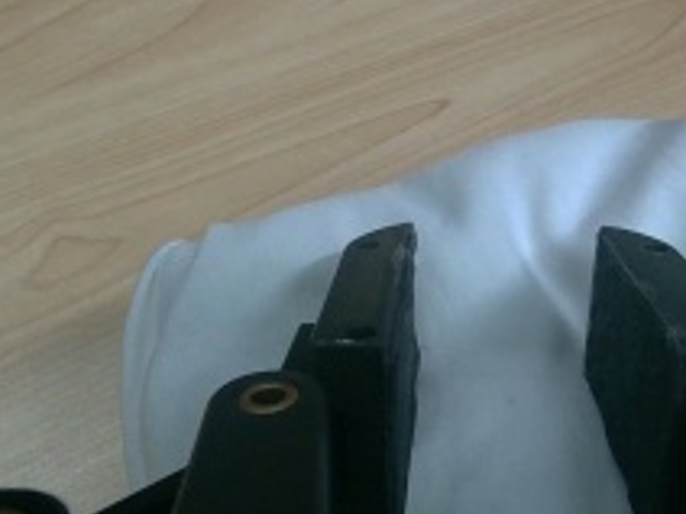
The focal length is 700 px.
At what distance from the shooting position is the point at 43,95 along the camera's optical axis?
19.0 cm

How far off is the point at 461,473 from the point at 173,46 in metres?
0.14

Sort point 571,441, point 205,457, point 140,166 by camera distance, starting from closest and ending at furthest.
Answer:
point 205,457, point 571,441, point 140,166

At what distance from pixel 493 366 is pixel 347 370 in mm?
65

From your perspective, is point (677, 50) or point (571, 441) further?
point (677, 50)

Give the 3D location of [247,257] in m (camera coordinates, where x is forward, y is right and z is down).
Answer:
(0.162, -0.021, 0.000)

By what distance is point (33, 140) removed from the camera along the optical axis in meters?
0.18

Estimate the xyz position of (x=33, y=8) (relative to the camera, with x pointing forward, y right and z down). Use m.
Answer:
(0.205, -0.083, -0.068)

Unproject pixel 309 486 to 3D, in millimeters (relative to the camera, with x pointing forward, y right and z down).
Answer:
(62, -3, 20)

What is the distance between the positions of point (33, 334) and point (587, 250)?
0.12m

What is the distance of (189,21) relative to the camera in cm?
20.4

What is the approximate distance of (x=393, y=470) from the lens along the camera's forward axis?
3.31 inches

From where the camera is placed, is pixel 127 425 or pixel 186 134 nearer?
pixel 127 425

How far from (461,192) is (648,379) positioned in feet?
0.30

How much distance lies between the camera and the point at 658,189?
16.5 centimetres

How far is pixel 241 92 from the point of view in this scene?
0.630ft

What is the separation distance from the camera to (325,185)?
17.8cm

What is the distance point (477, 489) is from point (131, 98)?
0.13 meters

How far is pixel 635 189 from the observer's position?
6.53 inches

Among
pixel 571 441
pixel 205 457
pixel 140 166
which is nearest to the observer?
pixel 205 457

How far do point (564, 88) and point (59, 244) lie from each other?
138 mm

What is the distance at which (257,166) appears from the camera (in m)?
0.18

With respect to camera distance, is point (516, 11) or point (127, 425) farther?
point (516, 11)
